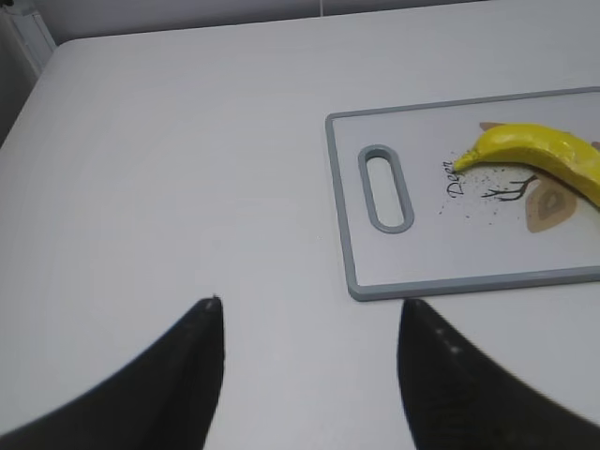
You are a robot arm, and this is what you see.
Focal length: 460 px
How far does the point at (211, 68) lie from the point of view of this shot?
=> Estimated at 591 mm.
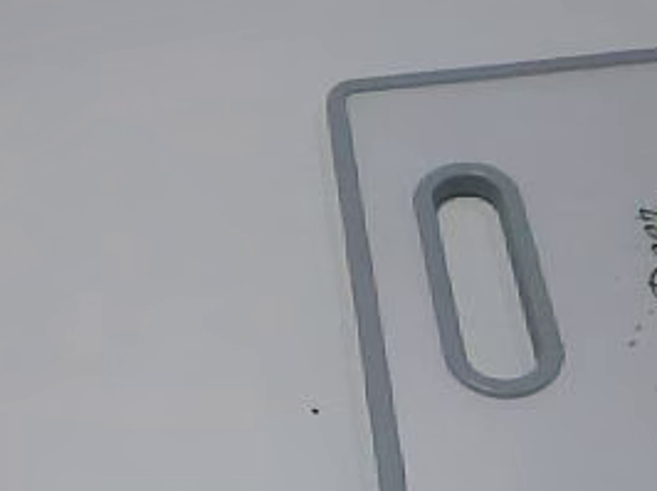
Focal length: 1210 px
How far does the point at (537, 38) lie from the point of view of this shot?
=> Estimated at 538 mm.
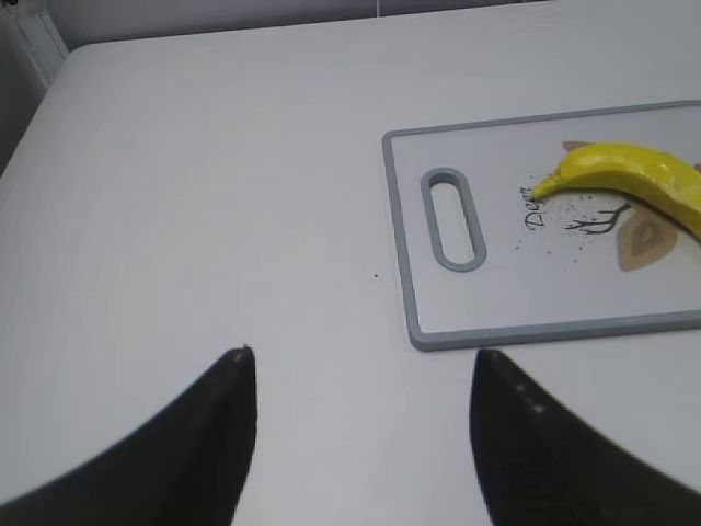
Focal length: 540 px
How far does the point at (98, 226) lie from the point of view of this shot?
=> Estimated at 471 mm.
